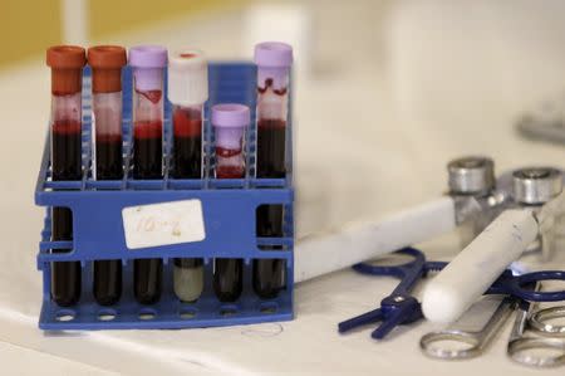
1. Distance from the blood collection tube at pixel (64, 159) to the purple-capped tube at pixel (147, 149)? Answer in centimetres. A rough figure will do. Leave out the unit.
3
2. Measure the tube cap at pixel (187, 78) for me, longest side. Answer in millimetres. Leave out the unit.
23
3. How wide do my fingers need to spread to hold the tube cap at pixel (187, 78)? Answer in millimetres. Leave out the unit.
16
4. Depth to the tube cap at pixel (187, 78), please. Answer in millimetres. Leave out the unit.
726
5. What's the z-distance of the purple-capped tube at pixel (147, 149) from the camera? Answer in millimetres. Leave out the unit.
737
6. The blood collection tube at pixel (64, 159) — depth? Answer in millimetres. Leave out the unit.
734
